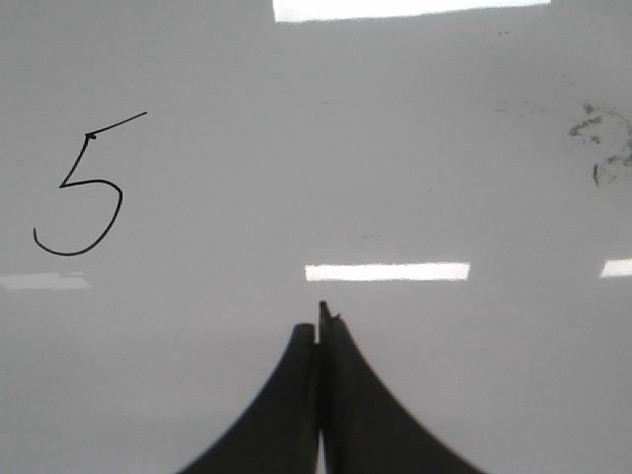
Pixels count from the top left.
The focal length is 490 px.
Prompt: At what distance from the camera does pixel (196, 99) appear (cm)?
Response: roughly 36 centimeters

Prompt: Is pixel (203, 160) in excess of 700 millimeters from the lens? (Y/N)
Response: N

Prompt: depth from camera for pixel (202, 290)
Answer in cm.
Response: roughly 34 centimeters

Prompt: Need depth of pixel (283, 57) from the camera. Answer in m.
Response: roughly 0.36 meters

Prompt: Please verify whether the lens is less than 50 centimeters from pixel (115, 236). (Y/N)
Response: Y

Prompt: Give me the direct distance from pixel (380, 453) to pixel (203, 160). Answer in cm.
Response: roughly 31 centimeters

